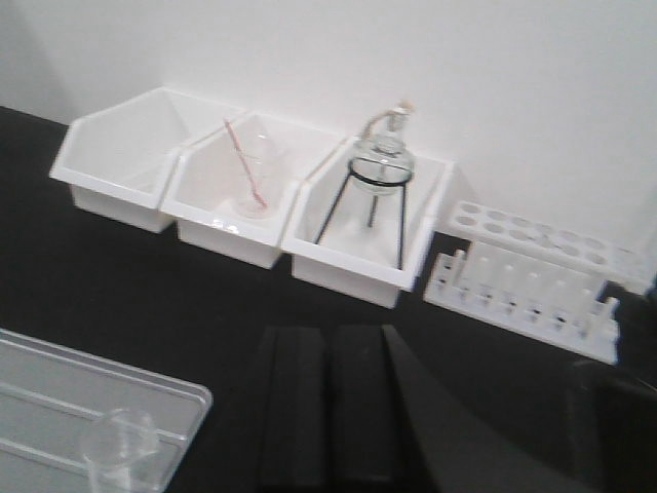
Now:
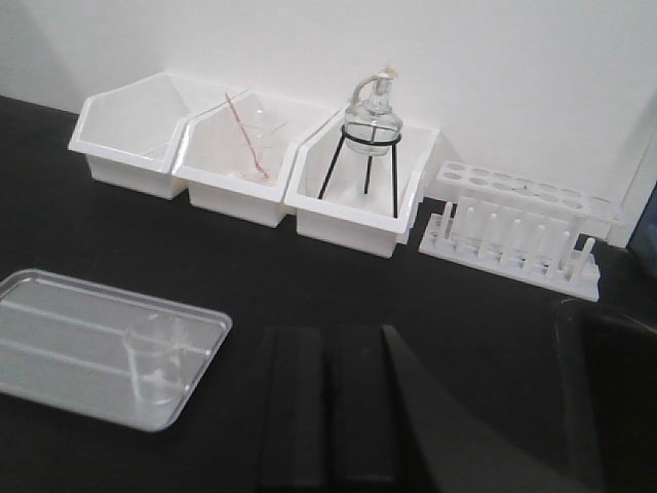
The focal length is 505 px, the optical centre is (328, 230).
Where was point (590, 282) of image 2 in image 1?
[608, 342]
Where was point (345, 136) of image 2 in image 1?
[351, 173]
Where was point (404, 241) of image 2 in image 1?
[409, 289]
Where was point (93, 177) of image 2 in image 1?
[76, 205]
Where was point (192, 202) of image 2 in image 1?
[180, 238]
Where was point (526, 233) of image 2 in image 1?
[543, 287]
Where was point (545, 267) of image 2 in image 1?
[560, 322]
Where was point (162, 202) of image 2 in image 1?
[148, 236]
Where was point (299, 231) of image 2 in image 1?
[294, 275]
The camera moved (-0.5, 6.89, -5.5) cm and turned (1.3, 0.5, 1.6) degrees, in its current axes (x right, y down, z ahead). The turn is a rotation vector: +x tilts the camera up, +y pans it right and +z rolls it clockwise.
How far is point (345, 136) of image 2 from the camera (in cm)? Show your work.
In image 1: (351, 173)
Lens distortion: small
Without the rotation = (351, 173) rotated by (-1.3, -0.5, -1.6) degrees = (345, 184)
Disparity in y = 184 - 136 = 48 px
Pixels from centre = 184 - 230 = -46 px
Depth = (focal length * move down - pixels from centre * move ahead) / disparity = (505 * 6.89 - (-46) * (-5.5)) / 48 = (3479.45 - 253) / 48 = 3226.45 / 48 = 67.2 cm
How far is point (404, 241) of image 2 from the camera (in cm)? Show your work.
In image 1: (409, 289)
Lens distortion: small
Without the rotation = (409, 289) rotated by (-1.3, -0.5, -1.6) degrees = (406, 298)
Disparity in y = 298 - 241 = 57 px
Pixels from centre = 298 - 230 = 68 px
Depth = (focal length * move down - pixels from centre * move ahead) / disparity = (505 * 6.89 - 68 * (-5.5)) / 57 = (3479.45 - (-374)) / 57 = 3853.45 / 57 = 67.6 cm
